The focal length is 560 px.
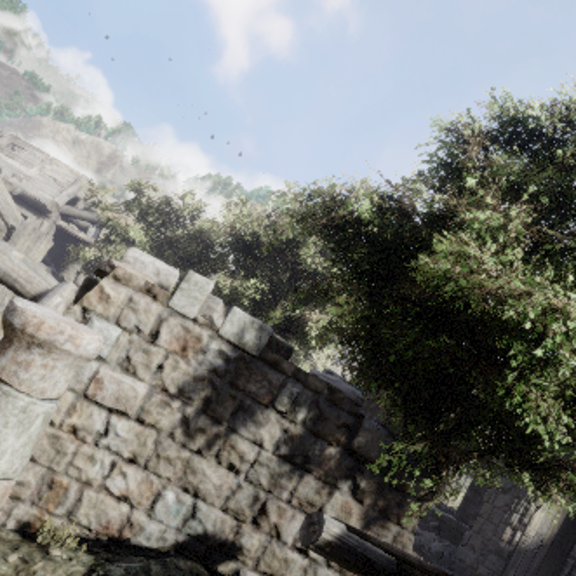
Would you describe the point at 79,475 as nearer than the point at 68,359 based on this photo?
No

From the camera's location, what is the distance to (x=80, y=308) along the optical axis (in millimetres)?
5495

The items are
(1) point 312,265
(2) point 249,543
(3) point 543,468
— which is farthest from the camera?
(1) point 312,265

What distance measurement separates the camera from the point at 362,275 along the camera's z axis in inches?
289

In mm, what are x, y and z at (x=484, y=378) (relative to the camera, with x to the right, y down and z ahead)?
(1989, 987, 6243)

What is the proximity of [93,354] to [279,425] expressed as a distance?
349 centimetres

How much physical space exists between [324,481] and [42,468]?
10.3ft

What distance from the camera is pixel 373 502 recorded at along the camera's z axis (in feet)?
21.6

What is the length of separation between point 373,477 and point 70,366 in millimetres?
4539

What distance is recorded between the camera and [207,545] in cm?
588

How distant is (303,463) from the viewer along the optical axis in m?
6.32

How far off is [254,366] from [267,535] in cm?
193

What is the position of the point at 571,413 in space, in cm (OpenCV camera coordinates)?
(261, 123, 578)

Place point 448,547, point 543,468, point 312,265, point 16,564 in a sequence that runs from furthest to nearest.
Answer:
point 312,265
point 448,547
point 543,468
point 16,564

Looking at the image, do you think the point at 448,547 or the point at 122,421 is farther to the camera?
the point at 448,547

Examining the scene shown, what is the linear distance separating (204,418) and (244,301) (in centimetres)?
1403

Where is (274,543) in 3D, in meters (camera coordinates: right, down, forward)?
(-0.18, 2.93, 6.17)

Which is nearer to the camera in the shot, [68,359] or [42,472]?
[68,359]

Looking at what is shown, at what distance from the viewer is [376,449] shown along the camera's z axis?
6504 millimetres

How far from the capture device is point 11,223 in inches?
685

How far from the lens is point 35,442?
9.86 ft

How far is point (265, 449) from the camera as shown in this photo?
617 centimetres

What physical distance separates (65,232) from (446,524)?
74.8 ft
